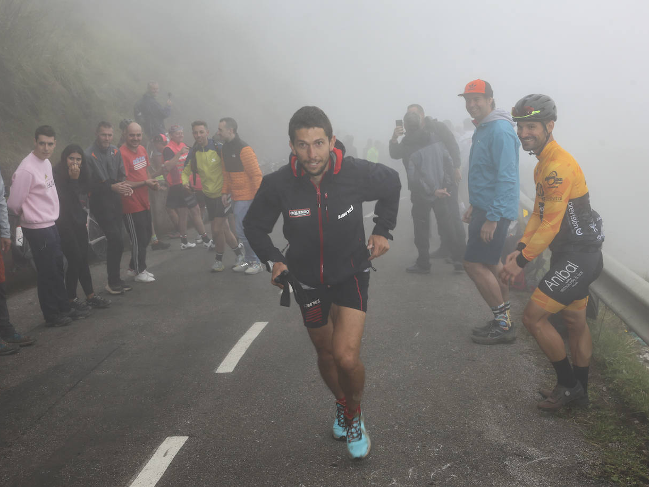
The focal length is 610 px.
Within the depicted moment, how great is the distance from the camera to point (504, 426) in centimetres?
399

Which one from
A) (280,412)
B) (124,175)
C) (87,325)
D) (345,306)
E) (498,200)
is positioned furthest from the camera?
(124,175)

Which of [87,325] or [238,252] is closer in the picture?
[87,325]

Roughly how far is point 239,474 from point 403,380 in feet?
5.73

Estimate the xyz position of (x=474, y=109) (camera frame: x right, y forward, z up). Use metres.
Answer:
(1.45, 5.92, 1.30)

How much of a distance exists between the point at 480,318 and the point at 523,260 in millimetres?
2528

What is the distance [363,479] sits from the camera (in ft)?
11.3

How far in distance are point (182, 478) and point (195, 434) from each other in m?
0.57

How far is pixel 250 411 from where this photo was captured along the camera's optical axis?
446 cm

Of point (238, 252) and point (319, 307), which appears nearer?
point (319, 307)

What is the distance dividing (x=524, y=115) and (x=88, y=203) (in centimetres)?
669

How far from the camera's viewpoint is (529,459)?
3524mm

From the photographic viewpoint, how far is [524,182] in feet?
80.9

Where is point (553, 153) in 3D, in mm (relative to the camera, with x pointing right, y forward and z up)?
(1542, 4107, 608)

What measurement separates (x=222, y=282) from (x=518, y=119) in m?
5.58

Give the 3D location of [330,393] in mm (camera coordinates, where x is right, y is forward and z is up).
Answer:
(49, 4723, -1156)

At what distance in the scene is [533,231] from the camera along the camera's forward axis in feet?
14.5

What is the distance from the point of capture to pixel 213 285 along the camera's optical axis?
8681 mm

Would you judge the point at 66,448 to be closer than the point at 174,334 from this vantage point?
Yes

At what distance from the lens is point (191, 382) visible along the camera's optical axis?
5132 mm

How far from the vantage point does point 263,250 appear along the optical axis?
151 inches

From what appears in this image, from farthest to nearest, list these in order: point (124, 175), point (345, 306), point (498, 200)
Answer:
point (124, 175) > point (498, 200) > point (345, 306)

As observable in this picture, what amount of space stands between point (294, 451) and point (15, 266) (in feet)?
21.1
